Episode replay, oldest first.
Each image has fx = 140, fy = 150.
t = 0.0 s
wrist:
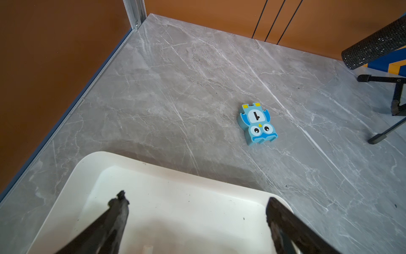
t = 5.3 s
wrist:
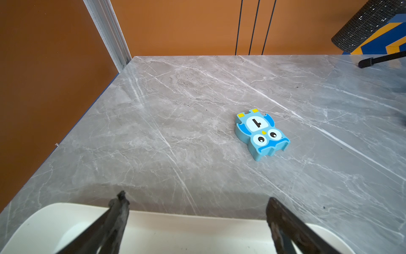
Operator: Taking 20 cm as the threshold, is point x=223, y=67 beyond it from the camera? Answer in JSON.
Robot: {"estimate": true}
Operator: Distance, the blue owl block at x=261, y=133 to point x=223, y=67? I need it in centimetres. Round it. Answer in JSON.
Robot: {"estimate_cm": 21}
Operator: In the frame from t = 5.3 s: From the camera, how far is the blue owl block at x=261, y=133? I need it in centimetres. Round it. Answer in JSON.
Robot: {"estimate_cm": 19}
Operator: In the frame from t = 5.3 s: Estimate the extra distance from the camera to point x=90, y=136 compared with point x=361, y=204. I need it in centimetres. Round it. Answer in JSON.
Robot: {"estimate_cm": 9}
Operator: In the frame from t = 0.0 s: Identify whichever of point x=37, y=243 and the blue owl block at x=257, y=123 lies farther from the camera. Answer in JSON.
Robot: {"estimate": "blue owl block at x=257, y=123"}
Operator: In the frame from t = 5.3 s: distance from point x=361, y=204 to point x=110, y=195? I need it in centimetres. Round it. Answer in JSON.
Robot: {"estimate_cm": 28}
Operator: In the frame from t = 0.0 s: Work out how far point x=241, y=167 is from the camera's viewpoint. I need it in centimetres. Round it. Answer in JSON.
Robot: {"estimate_cm": 23}
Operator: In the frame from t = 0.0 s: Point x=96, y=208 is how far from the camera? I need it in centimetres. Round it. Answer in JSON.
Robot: {"estimate_cm": 19}
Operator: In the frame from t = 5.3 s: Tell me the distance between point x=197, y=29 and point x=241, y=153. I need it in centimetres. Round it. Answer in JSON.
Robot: {"estimate_cm": 33}
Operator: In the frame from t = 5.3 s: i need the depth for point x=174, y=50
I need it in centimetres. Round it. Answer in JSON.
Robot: {"estimate_cm": 42}
